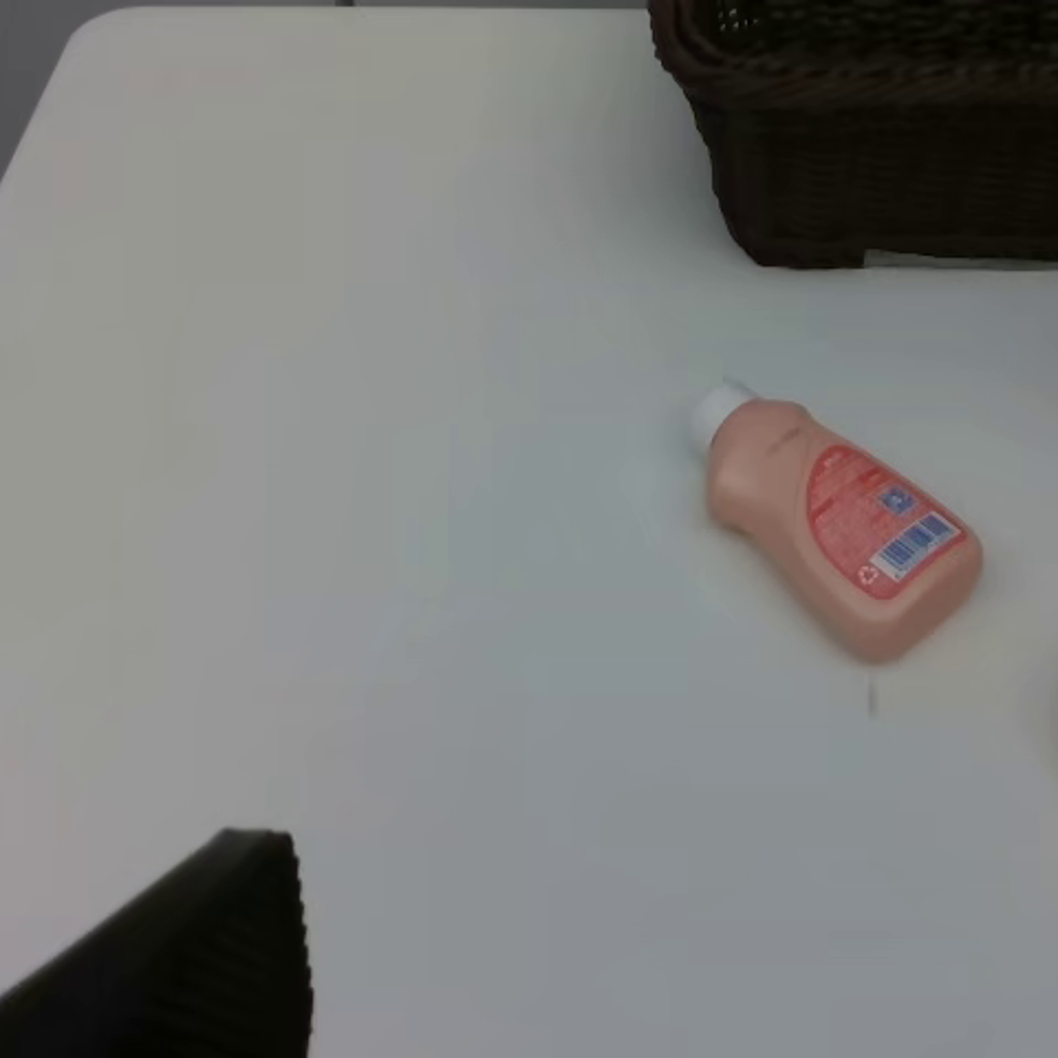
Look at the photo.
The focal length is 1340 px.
To reach the horizontal middle of the picture, the dark brown basket seen at (x=904, y=126) must slide left.
For the pink bottle seen at (x=876, y=556) to end up where the dark brown basket seen at (x=904, y=126) is, the camera-frame move is 1.8 centimeters right, 14.7 centimeters up and 5.7 centimeters forward.
